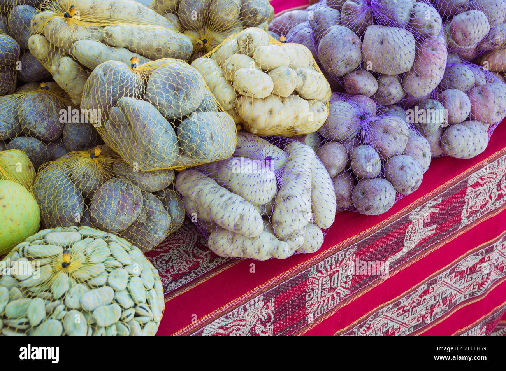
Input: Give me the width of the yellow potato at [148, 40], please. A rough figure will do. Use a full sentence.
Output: The true width of the yellow potato at [148, 40] is 5 centimeters.
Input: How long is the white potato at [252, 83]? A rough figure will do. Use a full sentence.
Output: In real life, the white potato at [252, 83] is about 6 centimeters long.
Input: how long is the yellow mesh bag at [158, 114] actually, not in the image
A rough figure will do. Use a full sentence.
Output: From one end to the other, the yellow mesh bag at [158, 114] is roughly 23 centimeters.
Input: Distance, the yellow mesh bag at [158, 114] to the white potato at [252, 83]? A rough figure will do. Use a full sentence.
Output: Going straight from the yellow mesh bag at [158, 114] to the white potato at [252, 83] covers 16 centimeters.
